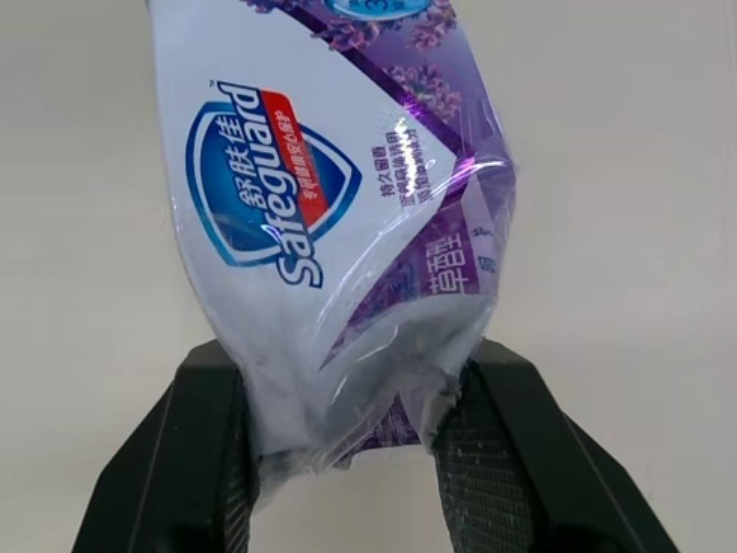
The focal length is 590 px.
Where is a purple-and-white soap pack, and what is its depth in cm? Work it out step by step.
Location: (342, 171)
Edge pixels: (175, 224), (502, 137)
Size in pixels = √((502 - 175)² + (224 - 137)²) = 338 px
True size ≈ 5.2 cm
Depth = focal length × true size / size in pixels = 590 × 5.2 / 338 = 9.1 cm
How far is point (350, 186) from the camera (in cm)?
8.6
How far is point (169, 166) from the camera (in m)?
0.086
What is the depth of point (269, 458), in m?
0.077
